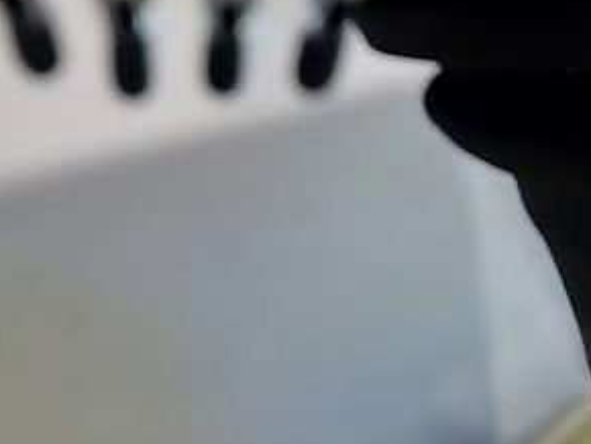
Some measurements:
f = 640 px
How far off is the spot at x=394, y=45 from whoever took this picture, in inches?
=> 3.0
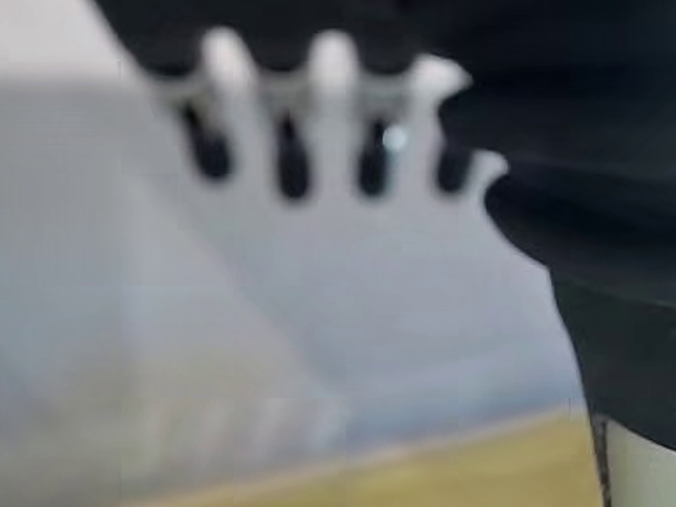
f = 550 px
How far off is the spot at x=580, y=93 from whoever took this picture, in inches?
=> 2.4
